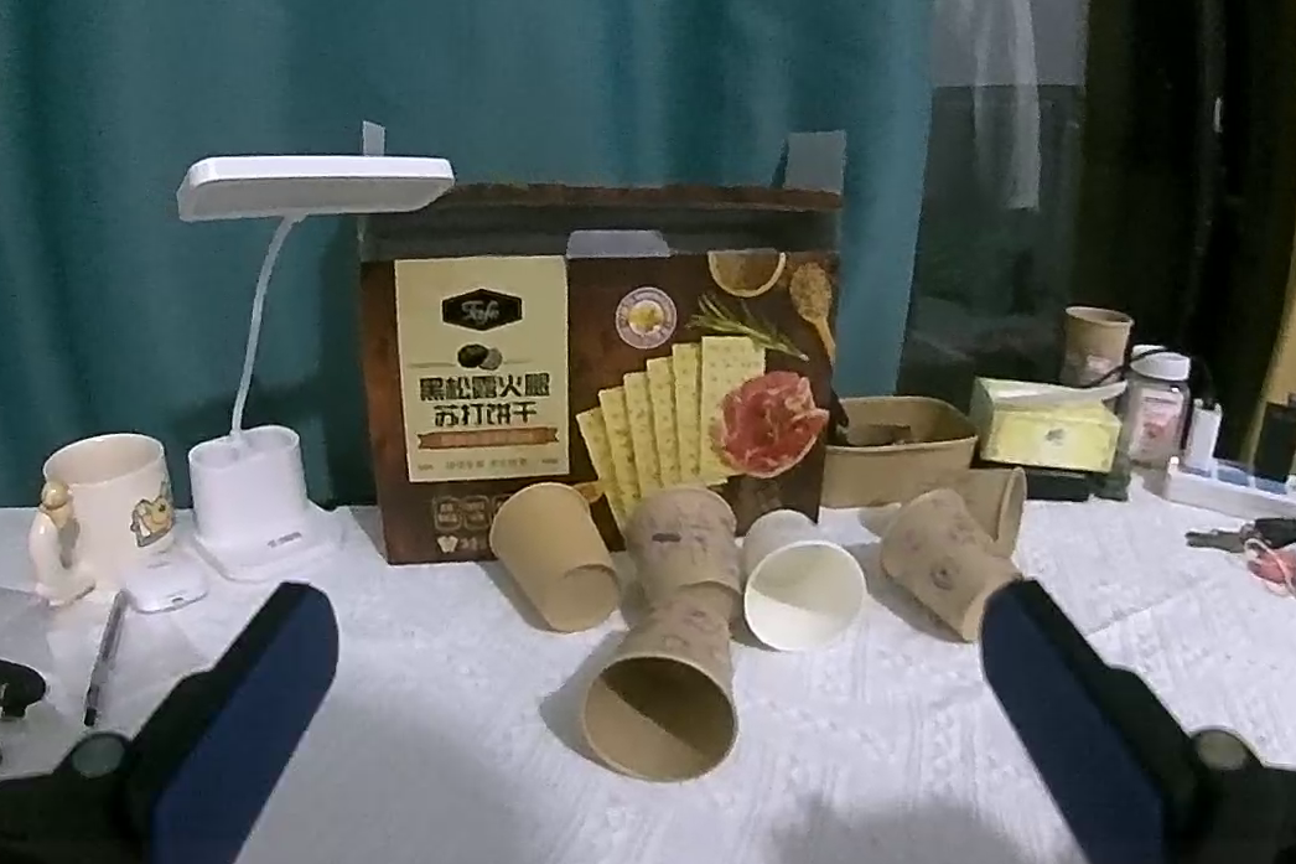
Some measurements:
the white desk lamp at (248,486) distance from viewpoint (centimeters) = 49
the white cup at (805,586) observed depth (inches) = 17
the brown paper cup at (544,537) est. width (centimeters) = 6
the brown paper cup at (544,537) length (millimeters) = 97
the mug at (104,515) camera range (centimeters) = 41
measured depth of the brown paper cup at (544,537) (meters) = 0.46
